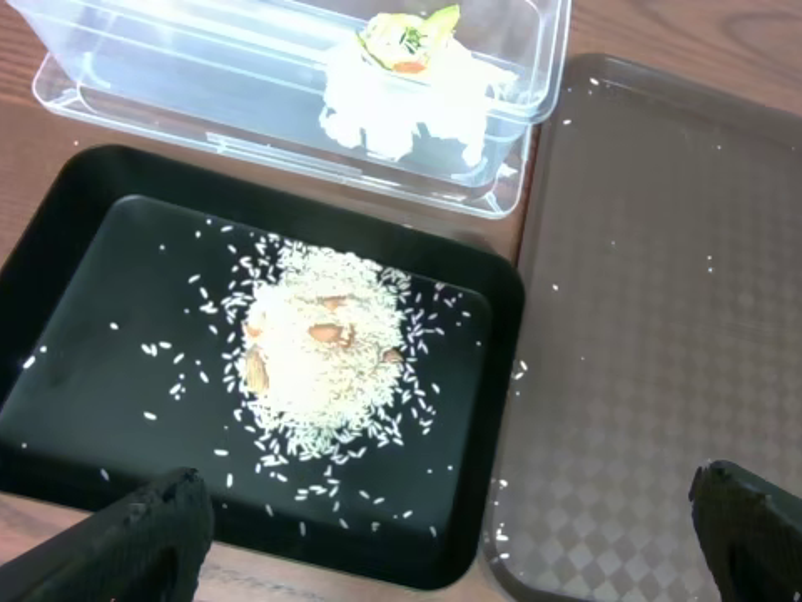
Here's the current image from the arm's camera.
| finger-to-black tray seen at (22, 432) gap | 292 millimeters |
